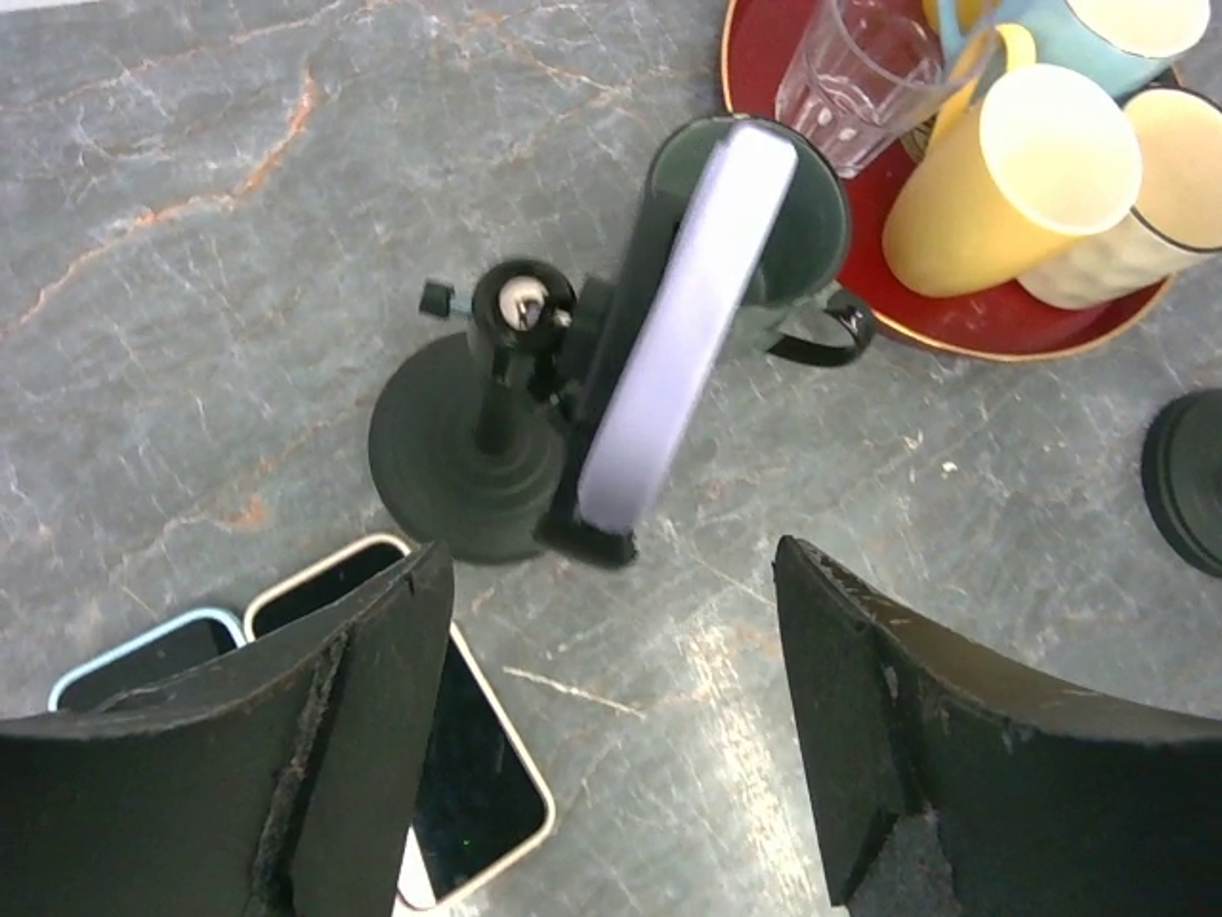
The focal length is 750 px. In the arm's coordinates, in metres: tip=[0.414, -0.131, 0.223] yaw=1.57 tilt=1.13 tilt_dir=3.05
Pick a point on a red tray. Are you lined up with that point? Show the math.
Red tray: pixel (999, 323)
Spot straight below the gripper: (613, 555)
Gap right in the image ~ 0.255 m
Gap up in the image ~ 0.155 m
Image right, in the arm's axes = (cos(yaw), sin(yaw)) = (cos(1.57), sin(1.57)) = (0.001, 1.000)
Image up, in the arm's axes = (-sin(yaw), cos(yaw)) = (-1.000, 0.001)
Move = gap right * image right + gap up * image up = 0.255 * (0.001, 1.000) + 0.155 * (-1.000, 0.001) = (-0.155, 0.255) m
New position = tip + move = (0.414, -0.131) + (-0.155, 0.255) = (0.259, 0.124) m
Distance to move = sqrt((-0.155)**2 + 0.255**2) = 0.298 m
Lined up (within 0.02 m)? 0.298 >= 0.02, so no
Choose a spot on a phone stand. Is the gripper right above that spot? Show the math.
Phone stand: pixel (1180, 457)
Spot straight below the gripper: (613, 555)
Gap right in the image ~ 0.355 m
Gap up in the image ~ 0.080 m
Image right, in the arm's axes = (cos(yaw), sin(yaw)) = (cos(1.57), sin(1.57)) = (0.001, 1.000)
Image up, in the arm's axes = (-sin(yaw), cos(yaw)) = (-1.000, 0.001)
Move = gap right * image right + gap up * image up = 0.355 * (0.001, 1.000) + 0.080 * (-1.000, 0.001) = (-0.080, 0.355) m
New position = tip + move = (0.414, -0.131) + (-0.080, 0.355) = (0.334, 0.224) m
Distance to move = sqrt((-0.080)**2 + 0.355**2) = 0.364 m
Lined up (within 0.02 m)? 0.364 >= 0.02, so no
